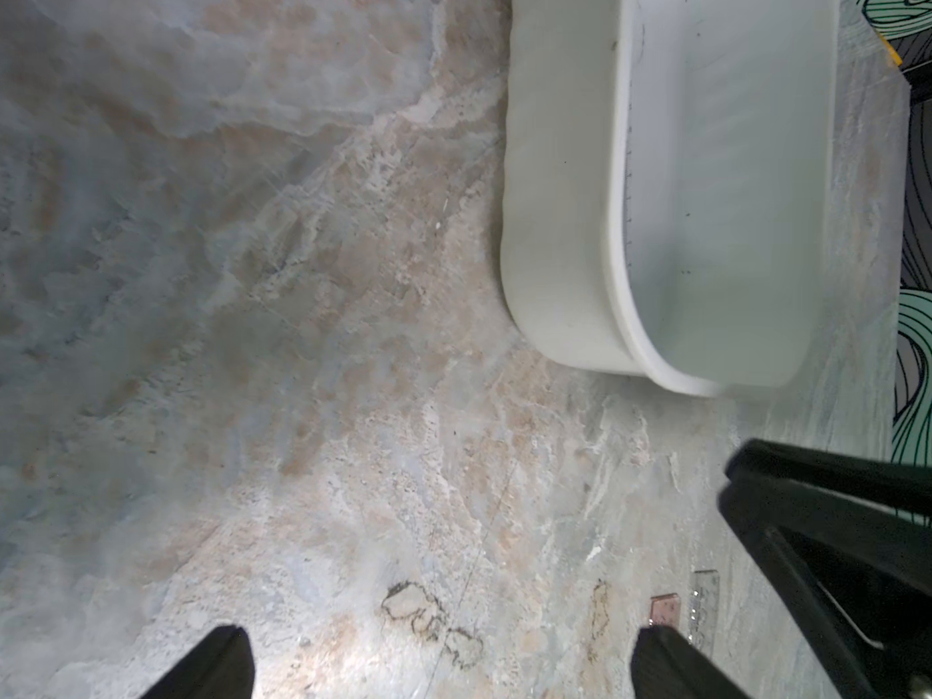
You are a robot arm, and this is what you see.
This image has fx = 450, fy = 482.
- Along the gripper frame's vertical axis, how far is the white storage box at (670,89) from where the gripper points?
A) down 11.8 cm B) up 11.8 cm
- B
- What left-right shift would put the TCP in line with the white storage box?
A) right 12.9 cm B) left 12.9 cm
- A
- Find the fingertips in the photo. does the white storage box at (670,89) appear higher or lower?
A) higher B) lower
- A
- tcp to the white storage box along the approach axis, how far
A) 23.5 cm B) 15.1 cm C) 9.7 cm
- A
